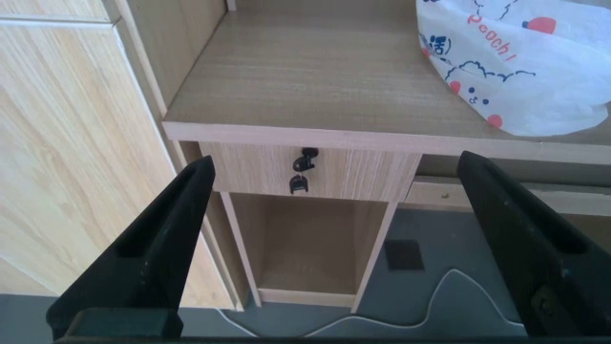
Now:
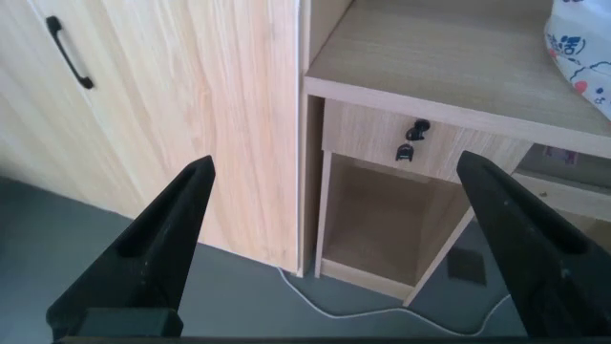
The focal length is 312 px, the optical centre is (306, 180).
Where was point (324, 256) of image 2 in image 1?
[259, 286]
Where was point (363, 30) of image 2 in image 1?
[234, 50]
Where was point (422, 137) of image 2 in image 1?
[312, 164]
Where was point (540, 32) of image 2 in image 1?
[416, 30]
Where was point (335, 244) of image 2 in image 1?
[269, 270]
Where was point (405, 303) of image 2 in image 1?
[352, 310]
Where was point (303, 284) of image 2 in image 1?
[245, 318]
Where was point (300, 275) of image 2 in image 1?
[240, 309]
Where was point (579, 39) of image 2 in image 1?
[445, 39]
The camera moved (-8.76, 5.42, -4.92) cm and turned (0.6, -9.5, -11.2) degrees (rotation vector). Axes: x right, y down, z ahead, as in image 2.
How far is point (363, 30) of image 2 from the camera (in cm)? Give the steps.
Match in image 1: (234, 50)
Lens distortion: small
With the camera's turn undone = (234, 50) rotated by (-0.6, 9.5, 11.2) degrees = (312, 50)
Parallax in x = 312 − 363 = -51 px
Pixels from centre = 312 − 306 = 6 px
Depth = (focal length × move right − pixels from centre × move ahead) / parallax = (312 × (-8.76) − 6 × (-4.92)) / (-51) = (-2733.12 − (-29.52)) / (-51) = -2703.6 / (-51) = 53.0 cm
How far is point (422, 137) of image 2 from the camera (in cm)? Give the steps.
Match in image 1: (312, 164)
Lens distortion: small
With the camera's turn undone = (312, 164) rotated by (-0.6, 9.5, 11.2) degrees = (367, 174)
Parallax in x = 367 − 422 = -55 px
Pixels from centre = 367 − 306 = 61 px
Depth = (focal length × move right − pixels from centre × move ahead) / parallax = (312 × (-8.76) − 61 × (-4.92)) / (-55) = (-2733.12 − (-300.12)) / (-55) = -2433 / (-55) = 44.2 cm
